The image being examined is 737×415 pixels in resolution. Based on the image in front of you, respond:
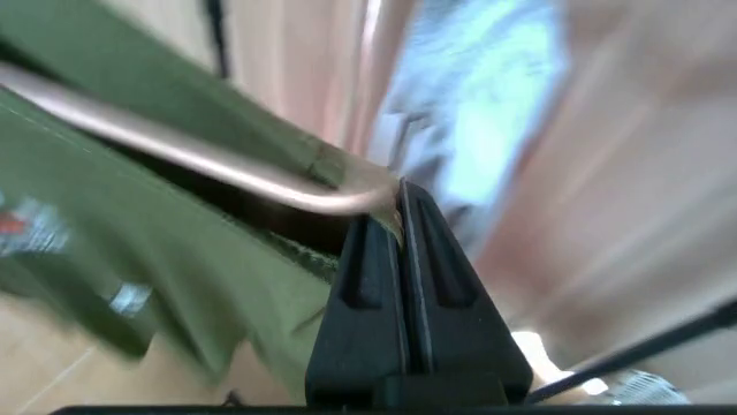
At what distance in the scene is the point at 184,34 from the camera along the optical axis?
2.785 feet

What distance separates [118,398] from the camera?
34.59 inches

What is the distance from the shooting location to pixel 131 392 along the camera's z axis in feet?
2.852

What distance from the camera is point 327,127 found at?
2.982 feet

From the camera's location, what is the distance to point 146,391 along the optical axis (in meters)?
0.876

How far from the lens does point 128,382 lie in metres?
0.883
